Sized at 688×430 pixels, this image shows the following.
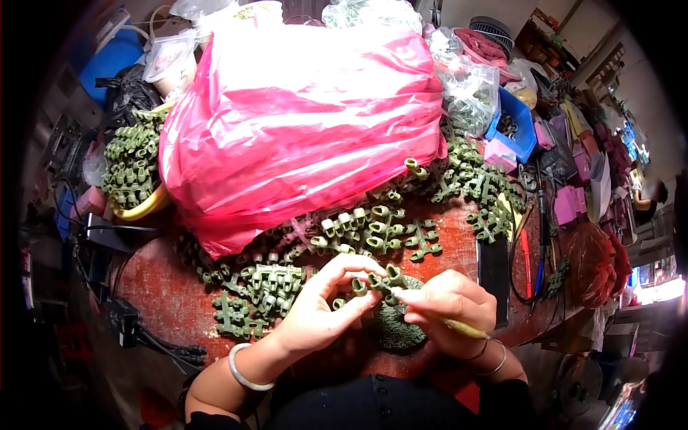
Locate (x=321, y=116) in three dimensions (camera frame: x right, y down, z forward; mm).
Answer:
(-34, -111, 204)

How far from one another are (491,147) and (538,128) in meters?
0.20

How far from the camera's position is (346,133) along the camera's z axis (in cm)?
21.4

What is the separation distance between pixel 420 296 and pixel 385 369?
0.622ft

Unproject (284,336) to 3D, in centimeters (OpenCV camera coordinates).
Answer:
(-7.1, 11.2, 19.4)

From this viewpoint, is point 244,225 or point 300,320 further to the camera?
point 244,225

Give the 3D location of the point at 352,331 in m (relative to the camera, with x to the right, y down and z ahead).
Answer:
(-0.002, 0.149, 0.284)

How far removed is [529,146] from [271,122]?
0.52m

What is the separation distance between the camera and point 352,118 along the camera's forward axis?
21.6cm

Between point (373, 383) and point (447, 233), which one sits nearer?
point (373, 383)

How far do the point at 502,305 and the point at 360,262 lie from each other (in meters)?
0.30

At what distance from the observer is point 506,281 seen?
323 millimetres

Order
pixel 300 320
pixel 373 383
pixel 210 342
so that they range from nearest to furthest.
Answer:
pixel 300 320 < pixel 373 383 < pixel 210 342

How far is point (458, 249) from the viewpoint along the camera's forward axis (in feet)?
1.11

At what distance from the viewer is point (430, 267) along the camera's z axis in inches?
12.72

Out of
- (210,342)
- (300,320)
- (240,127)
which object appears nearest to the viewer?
(240,127)

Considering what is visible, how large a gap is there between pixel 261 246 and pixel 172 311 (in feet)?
0.70

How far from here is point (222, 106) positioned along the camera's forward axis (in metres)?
0.15

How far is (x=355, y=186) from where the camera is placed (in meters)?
0.25

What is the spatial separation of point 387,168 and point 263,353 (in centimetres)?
25.5

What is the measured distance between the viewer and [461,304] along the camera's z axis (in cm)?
15.6

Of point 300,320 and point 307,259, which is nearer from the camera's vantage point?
point 300,320

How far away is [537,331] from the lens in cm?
31.0
